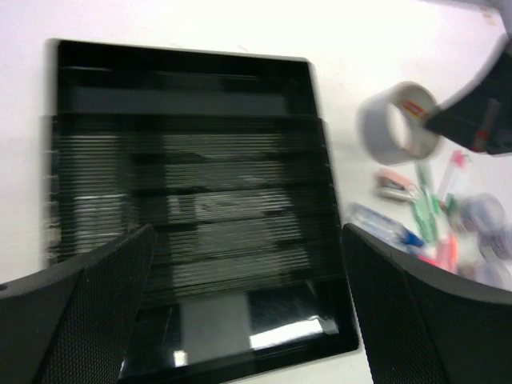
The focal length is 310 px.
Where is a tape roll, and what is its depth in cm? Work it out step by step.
Pixel: (411, 99)
Edges: (362, 130), (425, 118)
Apparent size = sqrt((425 - 362)**2 + (130 - 118)**2) = 64 px
Real size ~ 7.6 cm
Depth = focal length * real size / apparent size = 310 * 7.6 / 64 = 36.8 cm
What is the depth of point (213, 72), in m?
0.436
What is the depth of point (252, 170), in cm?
42.0
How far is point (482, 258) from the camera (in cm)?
51.8
